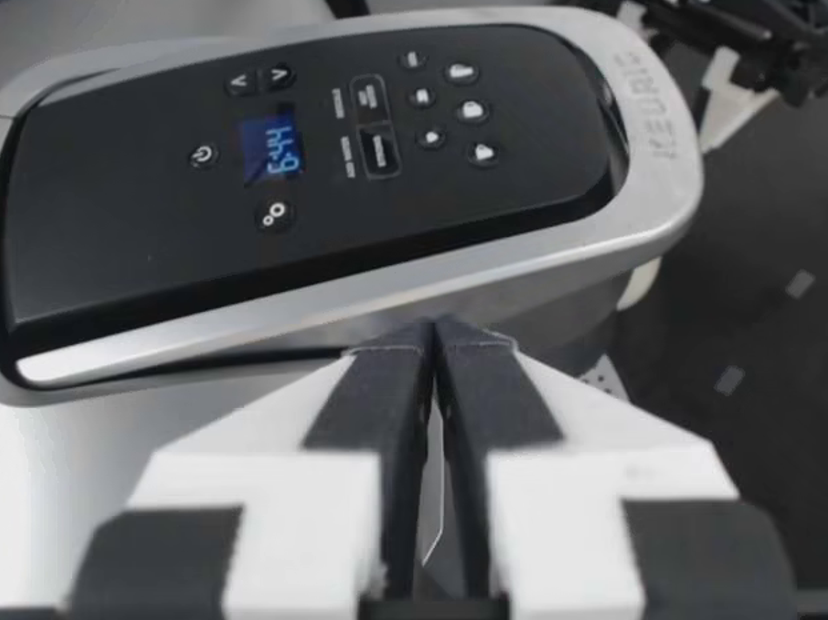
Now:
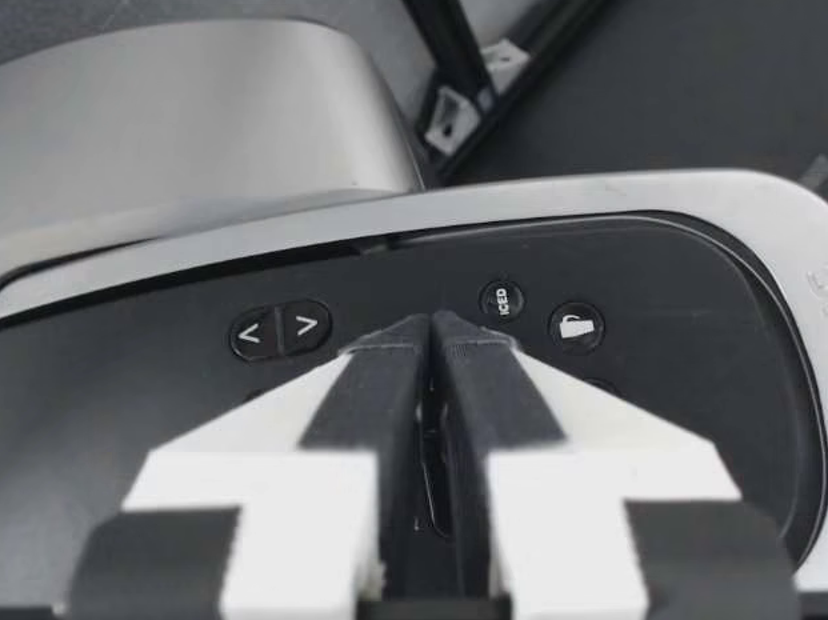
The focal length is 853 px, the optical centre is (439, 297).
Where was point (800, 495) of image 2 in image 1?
[611, 165]
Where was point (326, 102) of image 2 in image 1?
[294, 6]
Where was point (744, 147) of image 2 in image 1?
hidden
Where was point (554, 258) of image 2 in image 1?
[447, 39]
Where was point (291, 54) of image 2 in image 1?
out of view
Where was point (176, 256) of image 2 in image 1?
[188, 52]
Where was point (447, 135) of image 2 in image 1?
hidden
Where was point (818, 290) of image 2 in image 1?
[619, 63]
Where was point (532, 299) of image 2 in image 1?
[432, 59]
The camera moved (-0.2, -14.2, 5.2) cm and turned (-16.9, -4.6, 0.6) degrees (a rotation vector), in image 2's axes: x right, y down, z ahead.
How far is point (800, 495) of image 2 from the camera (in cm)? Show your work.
Match in image 1: (611, 165)
Lens distortion: small
With the camera's turn undone = (611, 165) rotated by (16.9, 4.6, -0.6) degrees = (702, -122)
Parallax in y = -122 − 495 = -617 px
Pixels from centre = -122 − 297 = -419 px
Depth = (focal length × move down − pixels from centre × move ahead) ÷ parallax = (853 × (-14.2) − (-419) × 5.2) ÷ (-617) = (-12112.6 − (-2178.8)) ÷ (-617) = -9933.8 ÷ (-617) = 16.1 cm
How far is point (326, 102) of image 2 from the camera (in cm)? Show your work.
Match in image 1: (294, 6)
Lens distortion: small
With the camera's turn undone = (294, 6) rotated by (16.9, 4.6, -0.6) degrees = (341, -309)
Parallax in y = -309 − 102 = -411 px
Pixels from centre = -309 − 297 = -606 px
Depth = (focal length × move down − pixels from centre × move ahead) ÷ parallax = (853 × (-14.2) − (-606) × 5.2) ÷ (-411) = (-12112.6 − (-3151.2)) ÷ (-411) = -8961.4 ÷ (-411) = 21.8 cm
